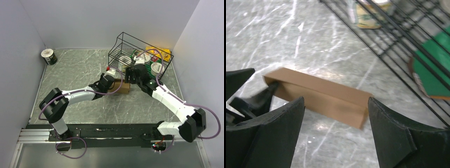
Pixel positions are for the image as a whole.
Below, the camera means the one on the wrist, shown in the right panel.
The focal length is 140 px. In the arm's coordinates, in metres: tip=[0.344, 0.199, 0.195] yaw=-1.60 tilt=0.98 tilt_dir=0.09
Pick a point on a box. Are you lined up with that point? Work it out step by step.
Box: pixel (321, 92)
Spot straight below the gripper: (346, 98)
Offset right in the picture ≈ -0.043 m
Offset up in the picture ≈ 0.011 m
Picture right, in the arm's axes = (cos(yaw), sin(yaw)) = (cos(-1.60), sin(-1.60)) = (-0.029, -1.000)
Picture up, in the arm's axes = (-sin(yaw), cos(yaw)) = (1.000, -0.029)
Move = offset right * picture right + offset up * picture up = -0.043 * (-0.029, -1.000) + 0.011 * (1.000, -0.029) = (0.012, 0.043) m
Goal = tip + move = (0.344, 0.199) + (0.012, 0.043) = (0.356, 0.242) m
Length of the move = sqrt(0.012^2 + 0.043^2) = 0.045 m
Lined up (within 0.02 m)? 0.045 >= 0.02, so no
